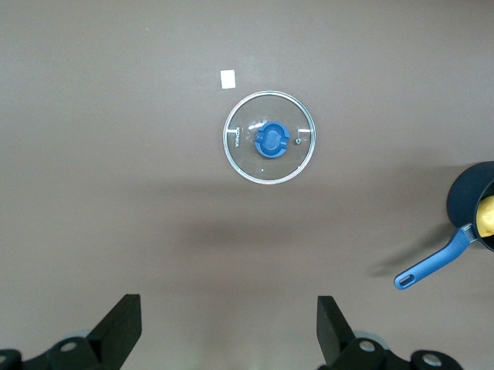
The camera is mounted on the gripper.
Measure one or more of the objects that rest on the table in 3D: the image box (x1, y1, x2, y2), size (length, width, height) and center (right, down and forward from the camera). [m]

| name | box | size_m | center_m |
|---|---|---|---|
| glass pot lid | [223, 91, 316, 184] | [0.168, 0.167, 0.051] | [0.043, -0.081, 0.538] |

